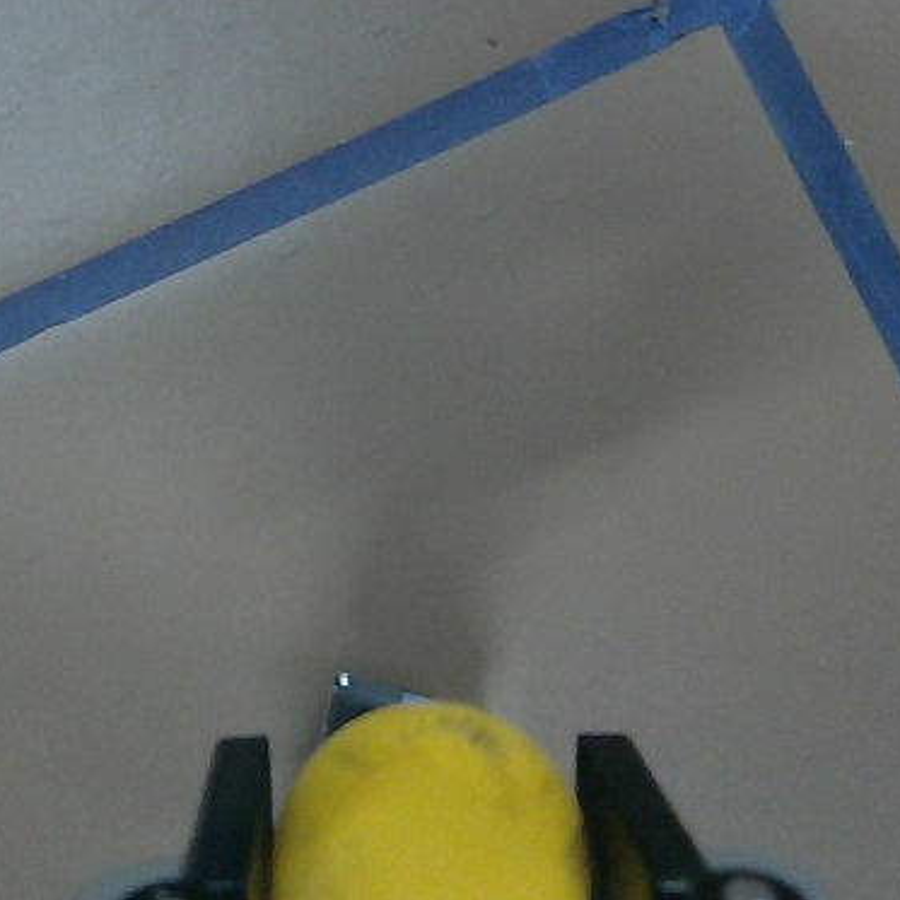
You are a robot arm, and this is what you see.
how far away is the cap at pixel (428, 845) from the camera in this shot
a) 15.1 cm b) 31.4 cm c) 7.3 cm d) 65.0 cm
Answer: a)
